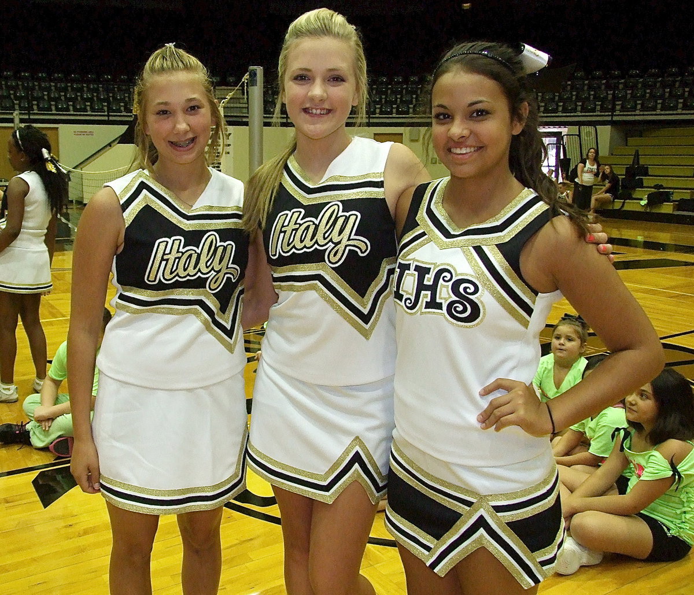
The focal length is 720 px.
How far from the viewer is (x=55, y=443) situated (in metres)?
3.51

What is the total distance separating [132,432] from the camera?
5.49 ft

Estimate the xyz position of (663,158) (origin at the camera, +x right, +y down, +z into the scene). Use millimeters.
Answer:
(7065, -3110, 15961)

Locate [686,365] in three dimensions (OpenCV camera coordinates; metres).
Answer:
(2.33, 0.47, 4.91)

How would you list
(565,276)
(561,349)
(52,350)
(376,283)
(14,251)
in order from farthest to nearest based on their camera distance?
(52,350) → (14,251) → (561,349) → (376,283) → (565,276)

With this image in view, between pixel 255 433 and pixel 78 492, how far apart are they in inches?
71.1

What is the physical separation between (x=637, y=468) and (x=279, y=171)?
187cm

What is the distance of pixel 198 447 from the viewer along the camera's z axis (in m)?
1.71

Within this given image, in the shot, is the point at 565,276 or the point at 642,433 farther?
the point at 642,433

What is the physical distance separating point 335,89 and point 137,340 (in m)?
0.74

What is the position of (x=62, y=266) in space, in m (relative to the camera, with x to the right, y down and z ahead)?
(-3.42, -0.38, 8.60)

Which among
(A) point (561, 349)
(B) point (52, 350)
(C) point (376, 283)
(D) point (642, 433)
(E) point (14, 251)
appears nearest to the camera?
(C) point (376, 283)

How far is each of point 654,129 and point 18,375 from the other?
16.3 m

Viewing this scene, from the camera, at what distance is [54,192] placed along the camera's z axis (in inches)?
167

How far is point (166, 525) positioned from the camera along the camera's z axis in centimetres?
289

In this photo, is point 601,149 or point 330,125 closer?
point 330,125

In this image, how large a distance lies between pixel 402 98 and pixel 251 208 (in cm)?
1727

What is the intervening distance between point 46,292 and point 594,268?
12.9 ft

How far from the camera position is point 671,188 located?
14945mm

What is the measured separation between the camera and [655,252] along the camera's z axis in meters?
10.1

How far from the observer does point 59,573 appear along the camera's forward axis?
2.52m

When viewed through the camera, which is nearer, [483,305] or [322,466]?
[483,305]

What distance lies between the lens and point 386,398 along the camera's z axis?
5.41ft
